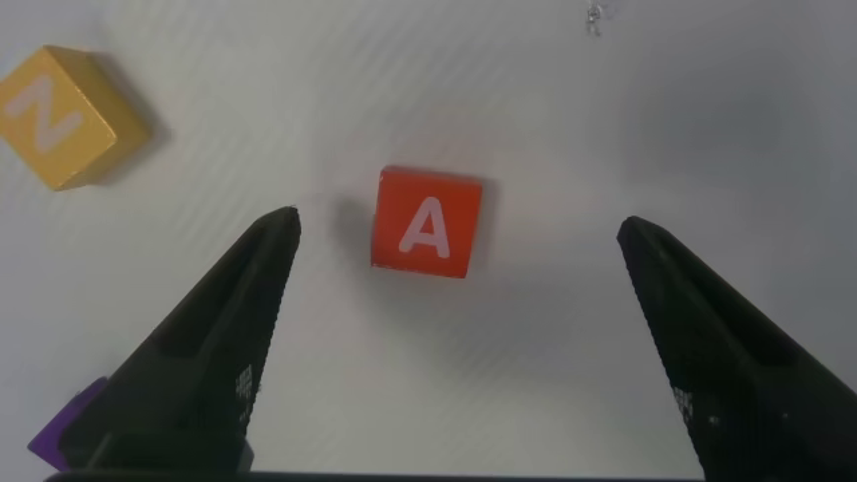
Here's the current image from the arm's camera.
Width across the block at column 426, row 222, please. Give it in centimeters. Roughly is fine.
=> Approximately 3 cm.
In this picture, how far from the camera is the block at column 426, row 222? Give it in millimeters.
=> Approximately 129 mm.
